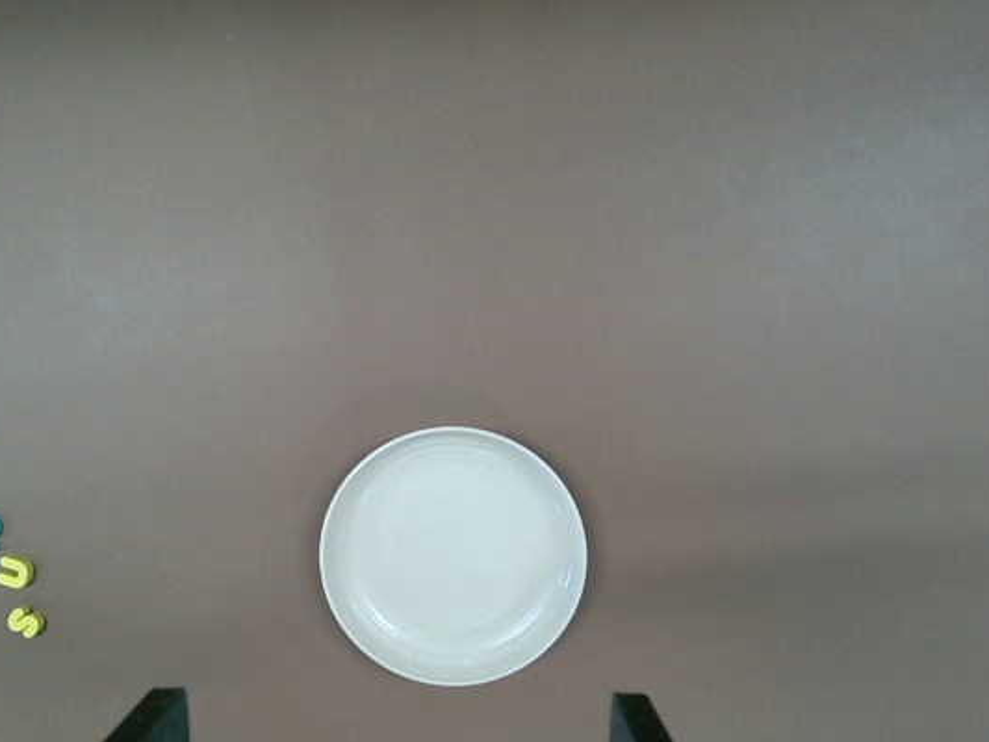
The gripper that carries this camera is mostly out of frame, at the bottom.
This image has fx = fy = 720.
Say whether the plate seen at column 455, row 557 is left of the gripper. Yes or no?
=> No.
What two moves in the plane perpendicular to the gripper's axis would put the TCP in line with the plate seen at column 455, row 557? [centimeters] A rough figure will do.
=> 2 to the right / 7 down
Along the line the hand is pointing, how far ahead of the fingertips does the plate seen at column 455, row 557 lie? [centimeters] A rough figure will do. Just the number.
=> 38
